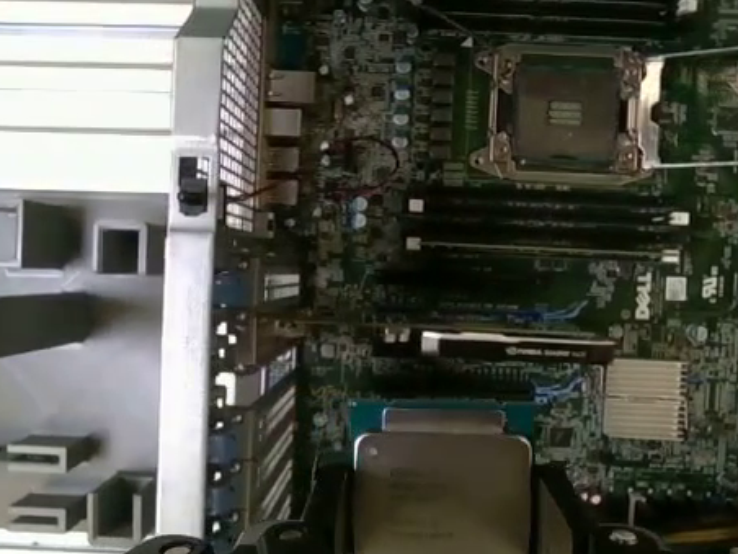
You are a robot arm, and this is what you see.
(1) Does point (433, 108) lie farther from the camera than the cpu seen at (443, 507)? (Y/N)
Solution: Y
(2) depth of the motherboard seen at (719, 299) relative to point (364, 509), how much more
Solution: 20.3 cm.
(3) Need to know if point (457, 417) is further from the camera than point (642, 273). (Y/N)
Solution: N
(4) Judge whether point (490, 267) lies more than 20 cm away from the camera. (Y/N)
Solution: Y
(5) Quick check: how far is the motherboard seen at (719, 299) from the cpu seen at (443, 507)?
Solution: approx 27.7 cm
